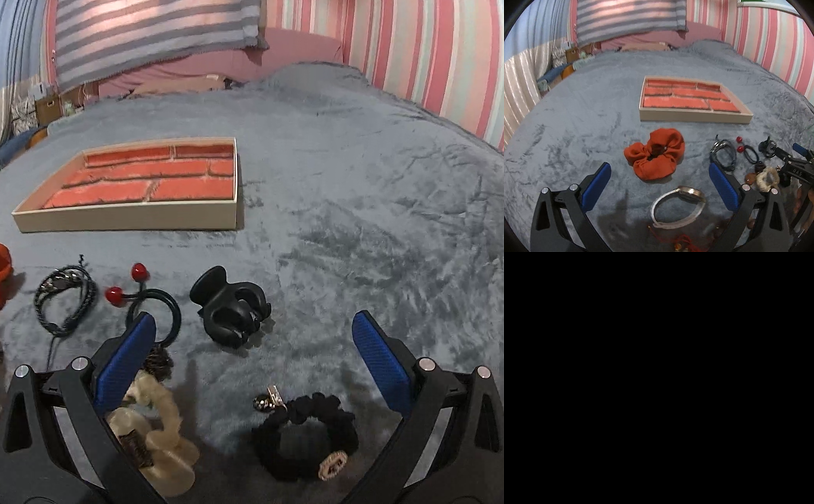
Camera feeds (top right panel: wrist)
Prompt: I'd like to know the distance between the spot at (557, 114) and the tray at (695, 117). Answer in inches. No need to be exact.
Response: 17 inches

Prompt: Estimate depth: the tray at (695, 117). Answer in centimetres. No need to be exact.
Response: 27 centimetres

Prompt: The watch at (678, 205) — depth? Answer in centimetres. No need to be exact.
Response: 15 centimetres

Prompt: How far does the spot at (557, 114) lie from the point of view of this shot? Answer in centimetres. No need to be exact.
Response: 29 centimetres

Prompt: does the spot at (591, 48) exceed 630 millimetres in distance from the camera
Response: yes

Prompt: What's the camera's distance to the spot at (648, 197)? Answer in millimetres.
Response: 155 millimetres

